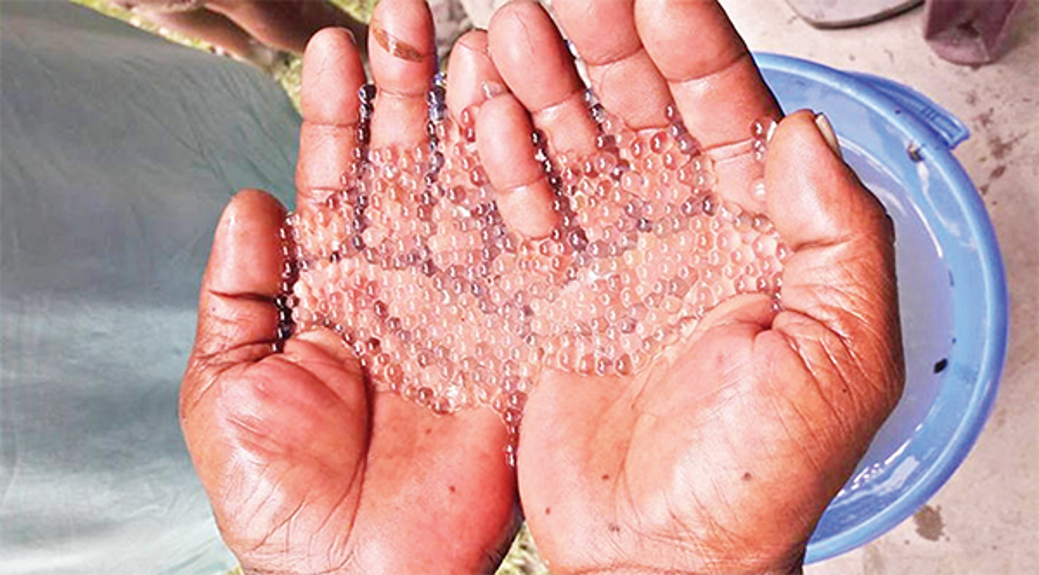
<question>How far off is point [18, 447] from whoever took this picture? Measure in cm. Number only.</question>
<answer>90.4</answer>
<question>Is the blue plastic bowl at [925, 290] more distant from the camera than 50 cm? Return a boolean.</question>
<answer>true</answer>
<question>Estimate the camera's range to point [438, 387]. Measure in cm. Number only.</question>
<answer>89.6</answer>
<question>Camera-to-point [300, 447] range? Measure in cm. Number only.</question>
<answer>86.6</answer>
